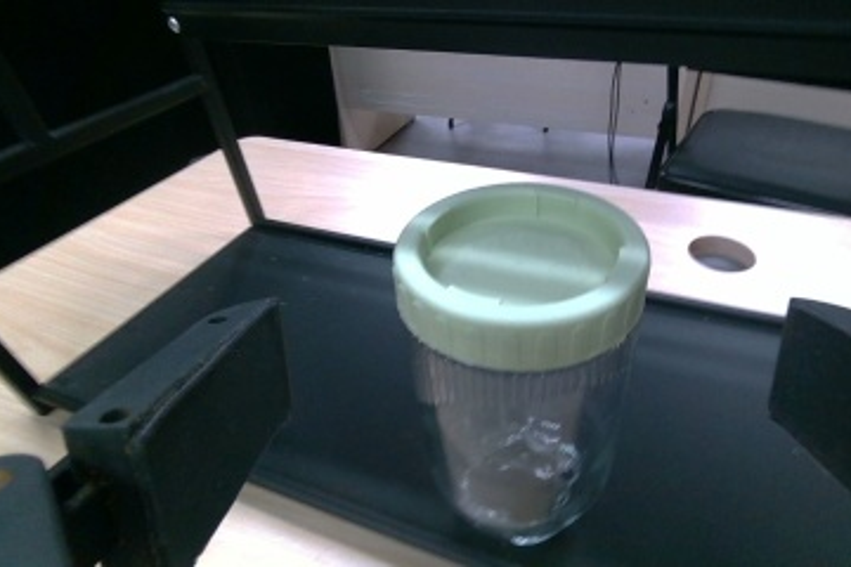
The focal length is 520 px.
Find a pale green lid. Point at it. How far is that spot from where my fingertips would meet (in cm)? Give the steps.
Where the fingertips would meet: at (522, 313), depth ≈ 11.2 cm
Pale green lid: at (521, 265), depth ≈ 16.3 cm
Forward = object depth - fingertip depth = 16.3 - 11.2 = 5.1 cm
Right of the fingertips ≈ 0.4 cm
Down from the fingertips ≈ -1.2 cm
Total distance = √(forward² + right² + down²) = √(5.1² + 0.4² + (-1.2)²) = 5.3 cm
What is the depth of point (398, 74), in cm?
174.2
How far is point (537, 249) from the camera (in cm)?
17.0
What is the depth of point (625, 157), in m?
1.775
